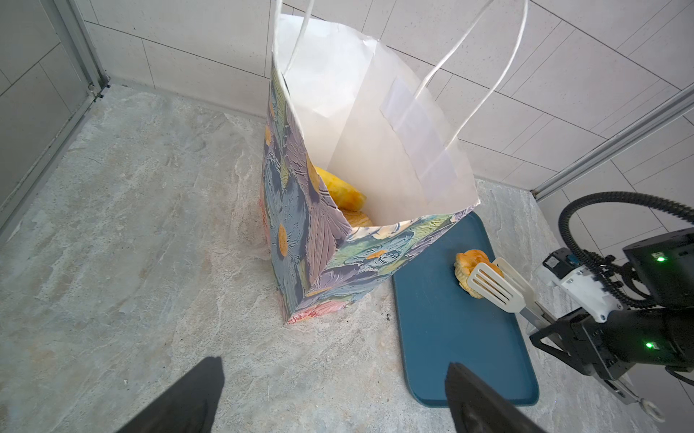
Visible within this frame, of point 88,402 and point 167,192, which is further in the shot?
point 167,192

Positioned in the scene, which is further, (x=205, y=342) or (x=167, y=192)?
(x=167, y=192)

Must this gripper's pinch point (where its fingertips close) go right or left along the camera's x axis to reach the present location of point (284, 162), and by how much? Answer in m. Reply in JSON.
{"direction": "left", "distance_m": 0.046}

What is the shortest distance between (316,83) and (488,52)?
406mm

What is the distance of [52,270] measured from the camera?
295 millimetres

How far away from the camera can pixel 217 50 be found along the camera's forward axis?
45.3cm

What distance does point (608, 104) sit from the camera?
573mm

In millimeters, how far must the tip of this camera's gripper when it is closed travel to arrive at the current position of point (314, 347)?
282

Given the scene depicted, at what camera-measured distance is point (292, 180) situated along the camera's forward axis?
0.687 feet

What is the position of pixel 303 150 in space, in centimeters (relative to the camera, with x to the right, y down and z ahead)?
(-2.3, -5.1, 16.8)

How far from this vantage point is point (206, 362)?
0.279 feet

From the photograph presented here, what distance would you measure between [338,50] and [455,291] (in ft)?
1.457

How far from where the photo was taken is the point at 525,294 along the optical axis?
1.463 ft

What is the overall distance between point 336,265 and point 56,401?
32.5 cm

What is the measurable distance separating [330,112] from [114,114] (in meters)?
0.388

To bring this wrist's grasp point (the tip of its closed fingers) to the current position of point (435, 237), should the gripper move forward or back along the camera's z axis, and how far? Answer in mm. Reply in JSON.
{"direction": "forward", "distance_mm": 116}

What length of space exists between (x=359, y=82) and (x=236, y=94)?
1.109 ft

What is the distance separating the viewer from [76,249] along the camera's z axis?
31.3 centimetres

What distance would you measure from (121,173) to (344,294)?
0.386m

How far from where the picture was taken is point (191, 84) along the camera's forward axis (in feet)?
1.631

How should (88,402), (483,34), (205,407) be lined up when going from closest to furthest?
(205,407)
(88,402)
(483,34)

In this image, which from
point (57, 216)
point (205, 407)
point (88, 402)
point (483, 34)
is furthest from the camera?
point (483, 34)

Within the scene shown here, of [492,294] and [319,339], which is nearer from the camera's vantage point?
[319,339]

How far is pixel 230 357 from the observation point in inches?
12.34

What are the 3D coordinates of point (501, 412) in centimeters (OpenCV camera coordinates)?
(4.6, 4.7, 6.7)

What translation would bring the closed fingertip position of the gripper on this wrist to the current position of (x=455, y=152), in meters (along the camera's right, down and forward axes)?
(0.106, -0.113, 0.119)

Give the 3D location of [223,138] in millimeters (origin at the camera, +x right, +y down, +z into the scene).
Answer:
(-219, -165, 474)
